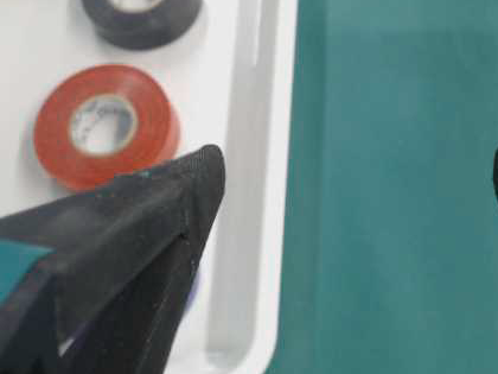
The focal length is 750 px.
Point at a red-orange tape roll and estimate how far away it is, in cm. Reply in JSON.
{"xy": [108, 122], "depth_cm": 42.8}
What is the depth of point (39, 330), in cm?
9.0
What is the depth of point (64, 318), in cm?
9.5
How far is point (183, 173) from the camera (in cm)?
14.0
